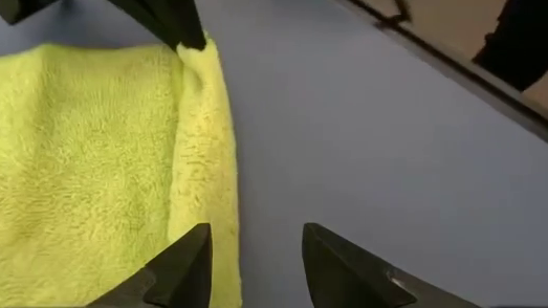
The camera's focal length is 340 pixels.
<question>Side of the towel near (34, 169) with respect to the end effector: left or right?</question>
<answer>Hmm, left.</answer>
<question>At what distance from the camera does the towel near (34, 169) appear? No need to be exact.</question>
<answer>Close to 18 cm.</answer>
